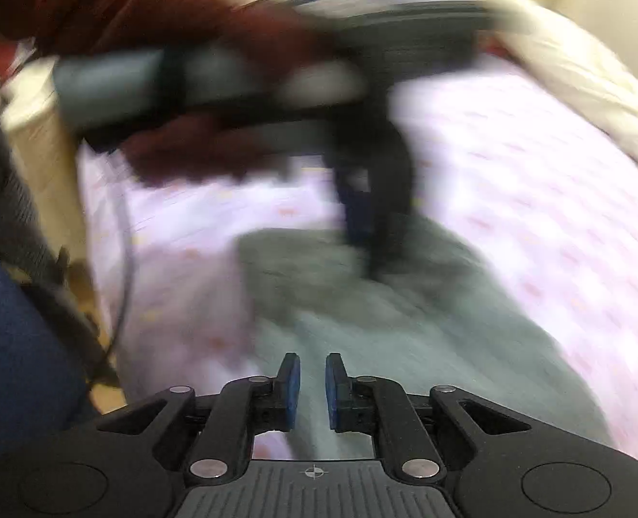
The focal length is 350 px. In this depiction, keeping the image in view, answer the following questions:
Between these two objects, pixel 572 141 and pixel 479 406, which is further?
pixel 572 141

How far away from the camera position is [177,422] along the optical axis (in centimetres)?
7.0

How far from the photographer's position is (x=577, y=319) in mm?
228

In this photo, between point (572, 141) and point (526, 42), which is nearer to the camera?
point (572, 141)

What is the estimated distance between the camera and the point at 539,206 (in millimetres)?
308

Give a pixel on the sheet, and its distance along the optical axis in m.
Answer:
(533, 176), 0.340 m

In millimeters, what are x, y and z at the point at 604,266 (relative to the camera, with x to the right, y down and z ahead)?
(289, 2, 274)

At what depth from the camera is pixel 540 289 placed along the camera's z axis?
9.46 inches

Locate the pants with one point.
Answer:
[413,344]

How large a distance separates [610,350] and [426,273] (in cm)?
18.6

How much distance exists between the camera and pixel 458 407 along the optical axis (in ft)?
0.248

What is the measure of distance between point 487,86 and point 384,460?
59.5cm

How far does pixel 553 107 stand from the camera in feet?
1.703

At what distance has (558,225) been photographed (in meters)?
0.296

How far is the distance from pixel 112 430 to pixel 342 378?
0.066 meters

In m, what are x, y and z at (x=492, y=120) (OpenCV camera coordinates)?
(0.227, -0.185, 0.403)

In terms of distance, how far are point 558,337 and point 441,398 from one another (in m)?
0.198

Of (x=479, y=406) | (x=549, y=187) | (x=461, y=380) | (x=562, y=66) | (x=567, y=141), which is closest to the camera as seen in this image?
(x=479, y=406)

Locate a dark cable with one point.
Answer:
(127, 282)

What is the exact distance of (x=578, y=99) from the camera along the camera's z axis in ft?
1.918
